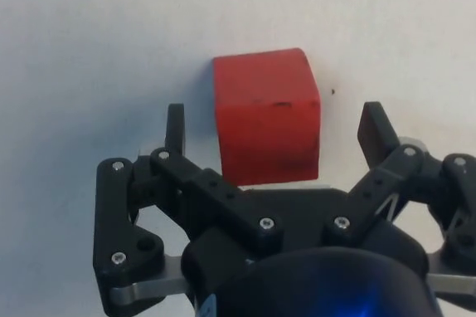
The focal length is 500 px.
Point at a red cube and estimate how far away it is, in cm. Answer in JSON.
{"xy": [266, 95], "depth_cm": 23.4}
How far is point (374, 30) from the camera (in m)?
0.262
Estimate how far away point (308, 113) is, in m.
0.231
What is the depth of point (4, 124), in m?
0.298
